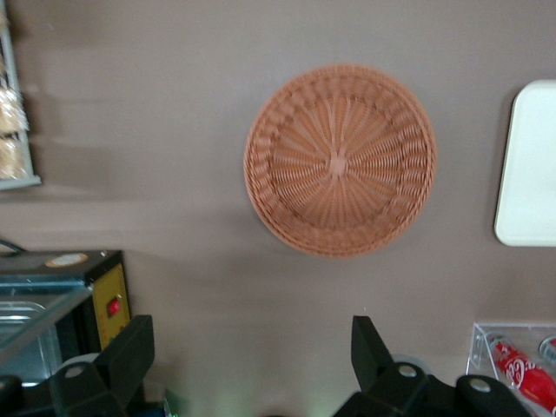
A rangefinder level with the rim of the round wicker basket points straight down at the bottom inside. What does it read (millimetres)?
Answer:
50 millimeters
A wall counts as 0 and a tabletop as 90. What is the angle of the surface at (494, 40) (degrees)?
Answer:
90°
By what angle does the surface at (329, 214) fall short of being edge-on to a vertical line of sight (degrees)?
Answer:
84°
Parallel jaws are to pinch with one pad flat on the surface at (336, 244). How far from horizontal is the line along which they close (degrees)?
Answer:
34°
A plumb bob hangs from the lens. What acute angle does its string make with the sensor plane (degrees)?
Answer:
79°
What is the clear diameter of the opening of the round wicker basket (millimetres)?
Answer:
274 millimeters
